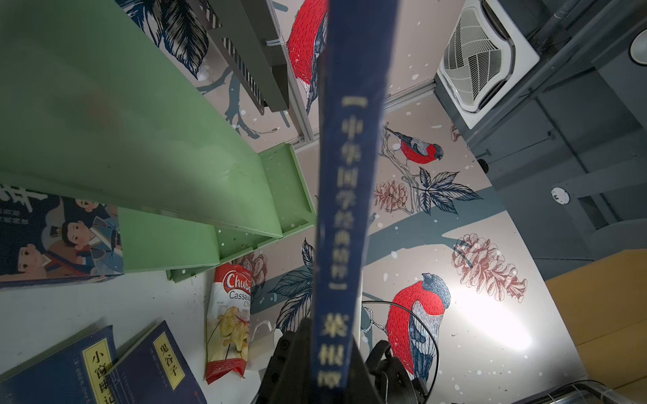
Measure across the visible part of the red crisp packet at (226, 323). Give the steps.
Actual size ~ 11.3 cm
Edges: (206, 322), (249, 325)
Apparent size = sqrt((249 - 206)**2 + (325 - 322)**2) = 43 px
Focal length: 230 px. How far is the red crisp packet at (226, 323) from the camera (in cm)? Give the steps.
Distance from the camera = focal length * actual size / apparent size = 230 * 11.3 / 43 = 60.4 cm
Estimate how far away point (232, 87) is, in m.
0.59
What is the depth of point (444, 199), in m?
0.79
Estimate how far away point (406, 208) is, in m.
0.80
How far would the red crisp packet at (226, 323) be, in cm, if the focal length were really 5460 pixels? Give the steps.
Distance from the camera = focal length * actual size / apparent size = 5460 * 11.3 / 43 = 1434.8 cm
